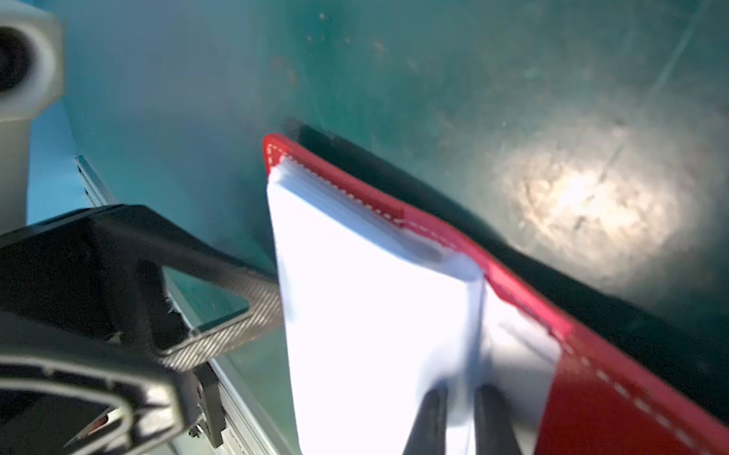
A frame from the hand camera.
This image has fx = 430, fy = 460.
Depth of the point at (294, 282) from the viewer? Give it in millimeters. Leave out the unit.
116
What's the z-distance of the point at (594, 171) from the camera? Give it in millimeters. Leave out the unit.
60
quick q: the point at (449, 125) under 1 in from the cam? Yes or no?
no
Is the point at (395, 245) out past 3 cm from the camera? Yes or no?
yes
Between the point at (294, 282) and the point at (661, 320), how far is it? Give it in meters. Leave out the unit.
0.084
